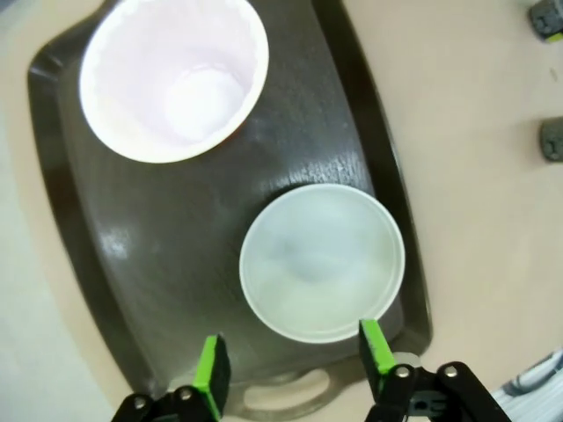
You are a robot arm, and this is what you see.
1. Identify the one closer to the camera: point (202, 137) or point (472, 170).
point (202, 137)
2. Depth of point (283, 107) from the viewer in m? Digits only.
0.247
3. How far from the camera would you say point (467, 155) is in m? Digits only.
0.268
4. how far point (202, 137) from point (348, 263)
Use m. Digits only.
0.155
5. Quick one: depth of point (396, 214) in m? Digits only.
0.265
